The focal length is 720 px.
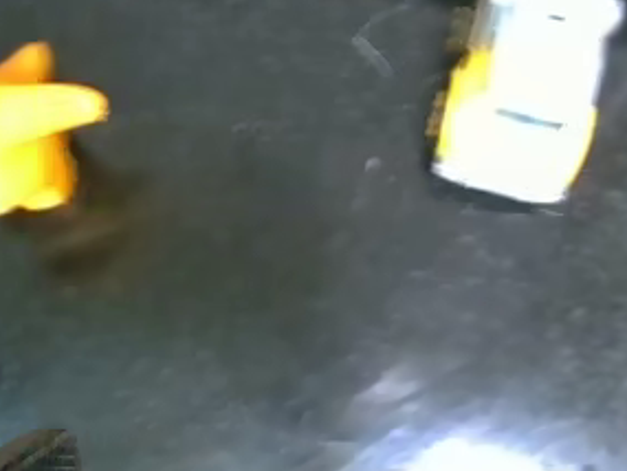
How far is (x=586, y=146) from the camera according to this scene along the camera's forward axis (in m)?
0.336

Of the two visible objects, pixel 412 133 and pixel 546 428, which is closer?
pixel 546 428

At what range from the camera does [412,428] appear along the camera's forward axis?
0.307 metres

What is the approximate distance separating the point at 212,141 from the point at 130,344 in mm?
97

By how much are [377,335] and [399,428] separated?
0.041m

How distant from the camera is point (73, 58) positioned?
1.115ft

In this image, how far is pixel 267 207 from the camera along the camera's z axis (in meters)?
0.326

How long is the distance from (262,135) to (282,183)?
0.97 inches

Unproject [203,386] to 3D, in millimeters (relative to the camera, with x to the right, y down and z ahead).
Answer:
(-47, 65, 309)

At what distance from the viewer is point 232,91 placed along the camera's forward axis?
1.107 feet

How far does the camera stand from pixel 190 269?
32.0 centimetres

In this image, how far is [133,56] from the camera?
13.40 inches

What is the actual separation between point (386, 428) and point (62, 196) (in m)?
0.174

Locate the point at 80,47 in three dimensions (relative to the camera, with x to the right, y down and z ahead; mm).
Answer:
(-106, -86, 341)

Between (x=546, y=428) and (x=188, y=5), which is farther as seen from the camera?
(x=188, y=5)

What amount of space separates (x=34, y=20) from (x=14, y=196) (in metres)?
0.101

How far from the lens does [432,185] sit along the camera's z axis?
0.330 metres

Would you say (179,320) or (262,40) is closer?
(179,320)

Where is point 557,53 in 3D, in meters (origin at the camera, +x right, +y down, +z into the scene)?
(0.094, -0.069, 0.268)

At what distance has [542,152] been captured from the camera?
28.6cm
